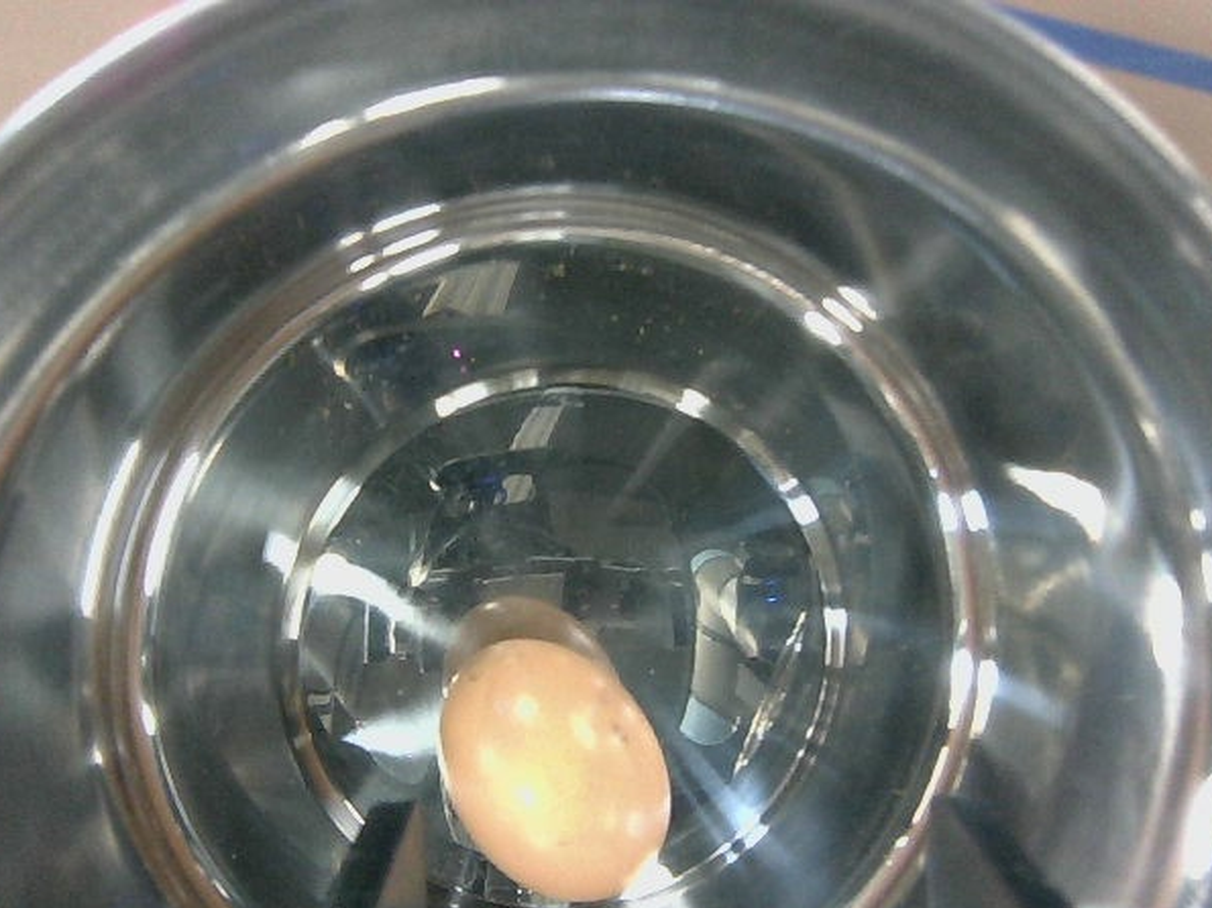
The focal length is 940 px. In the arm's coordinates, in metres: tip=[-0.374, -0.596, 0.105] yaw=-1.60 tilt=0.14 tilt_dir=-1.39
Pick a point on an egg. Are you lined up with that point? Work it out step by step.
Egg: at (546, 748)
Spot straight below the gripper: (631, 754)
Offset right in the picture ≈ -0.018 m
Offset up in the picture ≈ 0.002 m
Picture right, in the arm's axes = (cos(yaw), sin(yaw)) = (cos(-1.60), sin(-1.60)) = (-0.029, -1.000)
Picture up, in the arm's axes = (-sin(yaw), cos(yaw)) = (1.000, -0.029)
Move = offset right × picture right + offset up × picture up = -0.018 × (-0.029, -1.000) + 0.002 × (1.000, -0.029) = (0.003, 0.018) m
Target = tip + move = (-0.374, -0.596) + (0.003, 0.018) = (-0.371, -0.578) m
Length of the move = √(0.003² + 0.018²) = 0.018 m
Lined up (within 0.02 m)? 0.018 < 0.02, so yes
